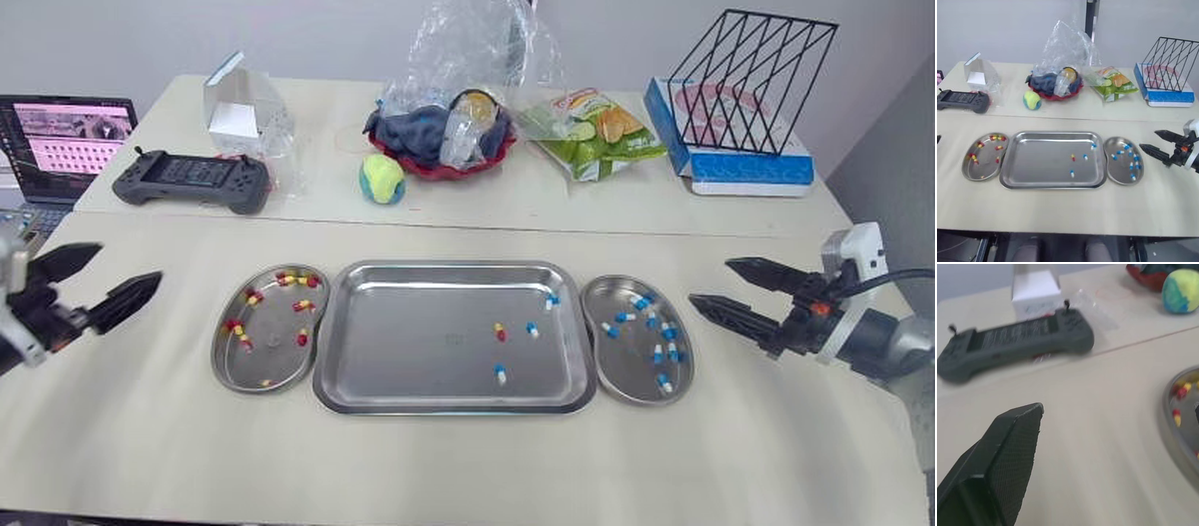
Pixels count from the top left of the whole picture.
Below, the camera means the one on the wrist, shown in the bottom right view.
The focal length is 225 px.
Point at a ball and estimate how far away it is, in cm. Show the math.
Location: (1183, 291)
Opposite edges: (1183, 269), (1183, 313)
Size in the image = 313 - 269 = 44 px
Physical size ≈ 6.9 cm
Depth = focal length × physical size / size in the image = 225 × 6.9 / 44 = 35.3 cm
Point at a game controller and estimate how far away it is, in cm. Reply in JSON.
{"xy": [1014, 344], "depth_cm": 30.1}
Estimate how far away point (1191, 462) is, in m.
0.171
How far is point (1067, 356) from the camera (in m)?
0.329
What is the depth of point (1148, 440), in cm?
20.7
